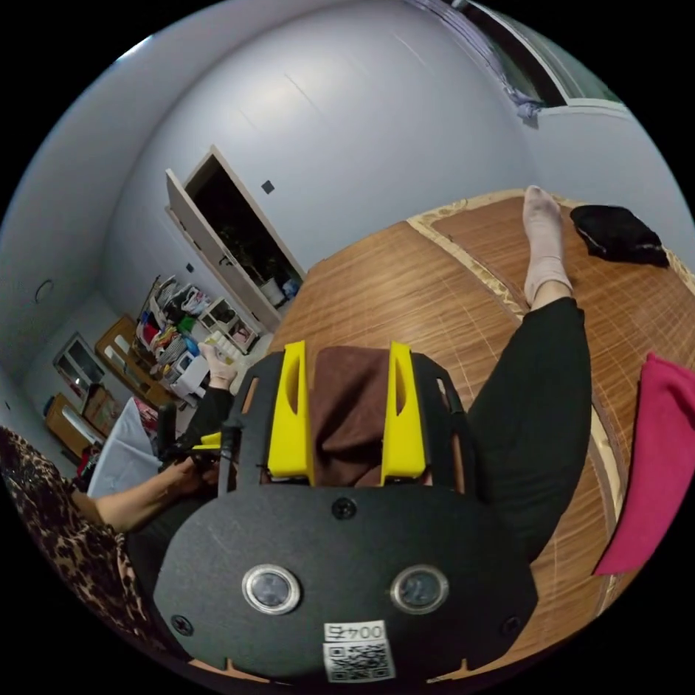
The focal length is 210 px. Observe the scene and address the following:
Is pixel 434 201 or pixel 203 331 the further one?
pixel 203 331

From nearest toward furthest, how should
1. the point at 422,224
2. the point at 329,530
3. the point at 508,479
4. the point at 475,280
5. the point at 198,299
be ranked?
the point at 329,530 < the point at 508,479 < the point at 475,280 < the point at 422,224 < the point at 198,299

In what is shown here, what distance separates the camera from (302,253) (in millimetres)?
2447

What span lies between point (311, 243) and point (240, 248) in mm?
1495

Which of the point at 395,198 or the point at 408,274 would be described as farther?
the point at 395,198

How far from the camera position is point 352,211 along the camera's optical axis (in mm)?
1990

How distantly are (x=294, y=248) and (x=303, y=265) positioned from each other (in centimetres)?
25.7

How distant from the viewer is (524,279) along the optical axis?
43.4 cm

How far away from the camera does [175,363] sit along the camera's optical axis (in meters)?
2.467

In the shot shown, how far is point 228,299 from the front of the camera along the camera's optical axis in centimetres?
297.3

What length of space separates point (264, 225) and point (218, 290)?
4.417 ft

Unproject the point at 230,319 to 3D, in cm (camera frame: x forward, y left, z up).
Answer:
(299.7, 187.9, 45.4)

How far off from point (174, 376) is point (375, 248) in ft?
10.885

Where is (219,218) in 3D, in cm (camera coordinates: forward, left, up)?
(248.2, 198.7, 201.5)

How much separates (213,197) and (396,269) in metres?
3.172

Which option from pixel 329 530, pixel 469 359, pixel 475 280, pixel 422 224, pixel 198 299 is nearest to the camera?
pixel 329 530

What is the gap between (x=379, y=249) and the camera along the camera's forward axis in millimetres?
1206

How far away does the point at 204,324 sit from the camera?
2.778m

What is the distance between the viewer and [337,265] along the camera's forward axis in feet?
4.518

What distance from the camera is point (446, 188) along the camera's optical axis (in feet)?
5.296

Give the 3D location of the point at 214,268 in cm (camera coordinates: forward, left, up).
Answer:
(247.5, 190.2, 114.0)

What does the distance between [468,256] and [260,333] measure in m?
3.439

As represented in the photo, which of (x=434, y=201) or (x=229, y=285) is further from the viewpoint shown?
(x=229, y=285)
